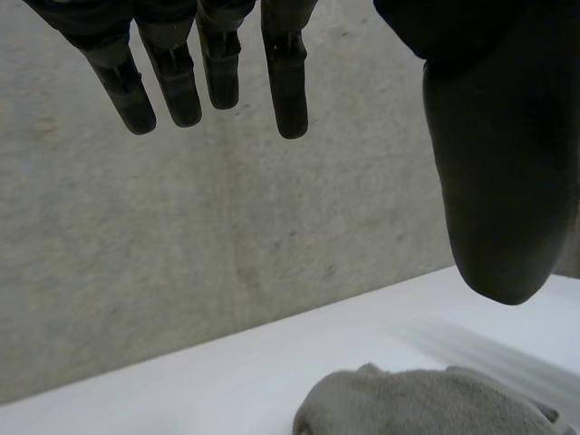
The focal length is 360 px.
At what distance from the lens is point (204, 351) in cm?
63.7

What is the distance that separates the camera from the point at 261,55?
675 millimetres

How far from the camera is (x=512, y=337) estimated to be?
56.0 cm

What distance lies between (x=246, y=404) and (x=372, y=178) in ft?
1.732

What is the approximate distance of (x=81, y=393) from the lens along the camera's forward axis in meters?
0.548

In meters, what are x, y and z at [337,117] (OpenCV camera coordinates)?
(0.099, -0.219, 0.755)

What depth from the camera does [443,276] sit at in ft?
2.788

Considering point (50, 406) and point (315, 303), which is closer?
point (50, 406)

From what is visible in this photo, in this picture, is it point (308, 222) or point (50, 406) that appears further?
point (308, 222)

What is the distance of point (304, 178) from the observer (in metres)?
0.732

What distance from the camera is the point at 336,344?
0.614 meters

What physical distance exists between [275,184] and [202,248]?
0.619 ft

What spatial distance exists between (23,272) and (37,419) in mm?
213

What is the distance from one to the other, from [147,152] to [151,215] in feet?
0.351

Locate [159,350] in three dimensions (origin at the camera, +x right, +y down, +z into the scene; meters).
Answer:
(-0.235, 0.233, 0.634)

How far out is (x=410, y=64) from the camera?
2.713 feet

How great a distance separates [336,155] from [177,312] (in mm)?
447

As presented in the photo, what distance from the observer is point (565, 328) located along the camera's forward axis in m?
0.545

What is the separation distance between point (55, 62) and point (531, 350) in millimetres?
839

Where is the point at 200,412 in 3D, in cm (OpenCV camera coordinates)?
(-12.5, 26.7, 49.0)
